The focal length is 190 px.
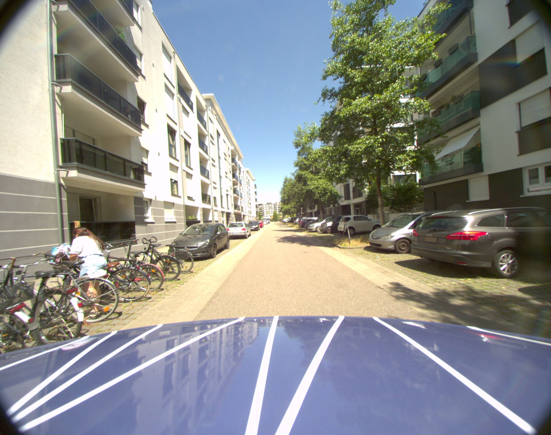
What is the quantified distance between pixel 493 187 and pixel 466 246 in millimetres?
8814

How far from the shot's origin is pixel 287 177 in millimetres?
55656

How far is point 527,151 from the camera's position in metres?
8.18

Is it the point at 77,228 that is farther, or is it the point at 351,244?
the point at 351,244

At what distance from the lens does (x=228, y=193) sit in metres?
30.7

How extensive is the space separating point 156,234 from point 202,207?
7.83 metres

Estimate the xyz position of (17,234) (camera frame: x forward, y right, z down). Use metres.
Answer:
(5.38, -7.20, 0.42)

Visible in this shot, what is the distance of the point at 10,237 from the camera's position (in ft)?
17.2

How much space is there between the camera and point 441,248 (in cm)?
444

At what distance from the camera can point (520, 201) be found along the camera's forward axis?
8.51 metres

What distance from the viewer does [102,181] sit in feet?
24.6

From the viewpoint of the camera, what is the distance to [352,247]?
31.3 ft

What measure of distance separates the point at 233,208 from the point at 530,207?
31.6m

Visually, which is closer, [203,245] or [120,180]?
[203,245]

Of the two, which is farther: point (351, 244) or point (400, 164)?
point (351, 244)

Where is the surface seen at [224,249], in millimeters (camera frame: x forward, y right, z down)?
(10334, -2782, 1600)

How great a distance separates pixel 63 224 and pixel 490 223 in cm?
1218

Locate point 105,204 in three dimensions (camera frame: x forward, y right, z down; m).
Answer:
(9.79, -8.68, -0.79)

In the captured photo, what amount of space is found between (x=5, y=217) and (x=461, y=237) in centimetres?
1129

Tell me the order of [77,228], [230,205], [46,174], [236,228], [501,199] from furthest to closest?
[230,205], [236,228], [501,199], [77,228], [46,174]

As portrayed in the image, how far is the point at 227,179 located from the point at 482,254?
30280mm

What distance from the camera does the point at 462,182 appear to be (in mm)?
11037

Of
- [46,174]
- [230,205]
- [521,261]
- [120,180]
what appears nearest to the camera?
[521,261]
